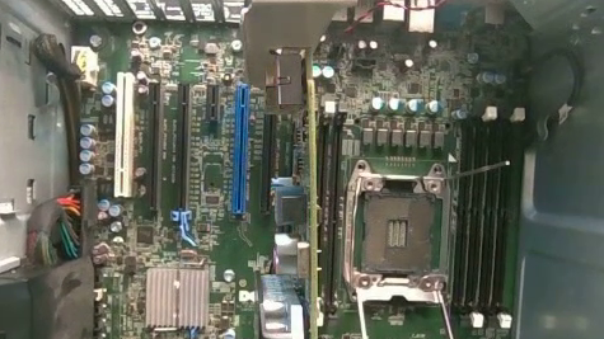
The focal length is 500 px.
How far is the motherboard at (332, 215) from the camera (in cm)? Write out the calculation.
Physical size ≈ 30.6 cm
Endpoints: (97, 224), (516, 208)
Size in the image = √((516 - 97)² + (224 - 208)²) = 419 px
Depth = focal length × physical size / size in the image = 500 × 30.6 / 419 = 36.5 cm
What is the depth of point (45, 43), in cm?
29.2
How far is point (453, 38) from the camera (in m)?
0.360
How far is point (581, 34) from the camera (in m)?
0.302
